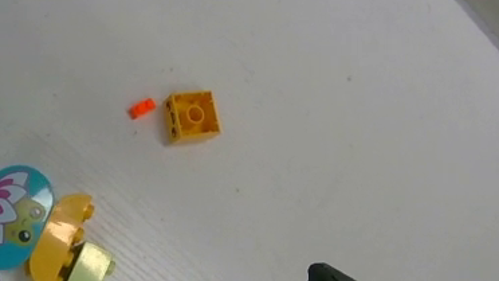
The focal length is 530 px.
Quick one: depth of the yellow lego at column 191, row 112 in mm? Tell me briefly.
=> Roughly 375 millimetres from the viewpoint.
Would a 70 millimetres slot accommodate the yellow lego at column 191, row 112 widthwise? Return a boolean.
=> true
